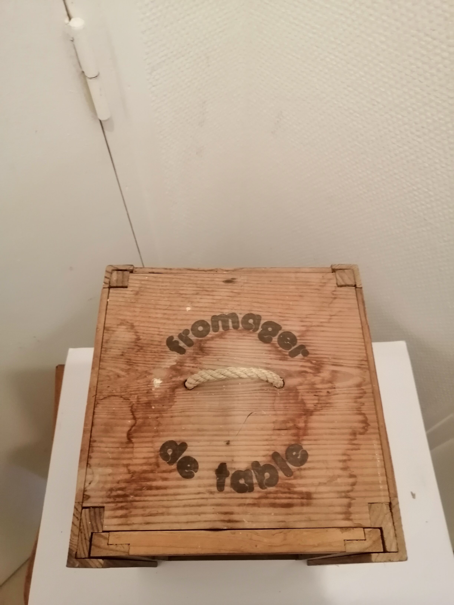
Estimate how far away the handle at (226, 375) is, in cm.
42.3
